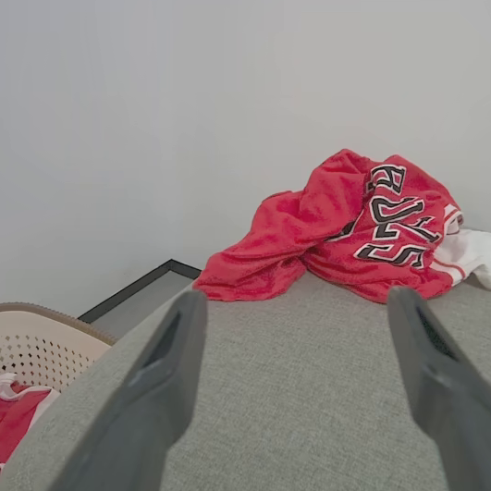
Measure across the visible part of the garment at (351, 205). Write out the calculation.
Physical size ≈ 12.8 cm
Edge pixels: (350, 289), (352, 152)
Apparent size = √((352 - 350)² + (289 - 152)²) = 137 px
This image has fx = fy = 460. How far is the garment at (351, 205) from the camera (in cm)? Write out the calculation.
Depth = focal length · physical size / apparent size = 460 · 12.8 / 137 = 43.0 cm
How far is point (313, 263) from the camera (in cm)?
41.0
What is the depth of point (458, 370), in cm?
7.6
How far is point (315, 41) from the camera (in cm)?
69.8
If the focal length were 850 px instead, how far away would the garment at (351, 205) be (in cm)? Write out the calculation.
Depth = focal length · physical size / apparent size = 850 · 12.8 / 137 = 79.4 cm
